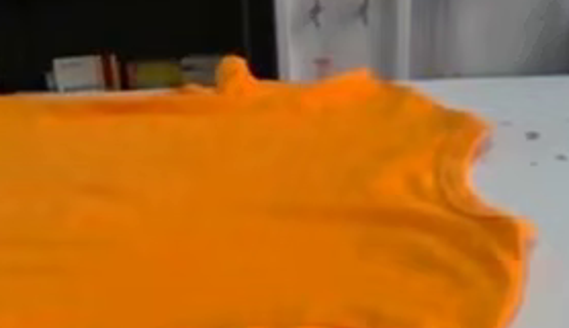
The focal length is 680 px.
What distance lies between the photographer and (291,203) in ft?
1.370

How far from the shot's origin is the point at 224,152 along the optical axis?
50.4 cm

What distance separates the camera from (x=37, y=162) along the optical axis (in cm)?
51.1

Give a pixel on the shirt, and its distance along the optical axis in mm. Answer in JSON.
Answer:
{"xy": [152, 234], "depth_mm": 393}

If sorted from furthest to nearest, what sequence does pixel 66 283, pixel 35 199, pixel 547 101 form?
pixel 547 101 → pixel 35 199 → pixel 66 283

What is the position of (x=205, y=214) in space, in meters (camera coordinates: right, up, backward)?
(-0.049, -0.031, -0.412)

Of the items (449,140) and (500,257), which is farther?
(449,140)

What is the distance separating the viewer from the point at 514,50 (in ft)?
6.089

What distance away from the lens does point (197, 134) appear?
1.791 feet

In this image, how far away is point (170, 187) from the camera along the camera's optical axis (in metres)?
0.452

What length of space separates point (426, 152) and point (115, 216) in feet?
0.696

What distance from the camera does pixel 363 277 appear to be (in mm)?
332

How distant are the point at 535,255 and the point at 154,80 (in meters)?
1.647

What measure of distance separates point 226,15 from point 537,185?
154.5cm

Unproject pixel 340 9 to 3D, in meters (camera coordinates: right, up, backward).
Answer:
(0.118, 0.328, -1.530)

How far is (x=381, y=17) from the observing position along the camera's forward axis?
1534 mm

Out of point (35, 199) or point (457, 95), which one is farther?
point (457, 95)

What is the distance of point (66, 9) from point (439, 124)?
1.635 meters
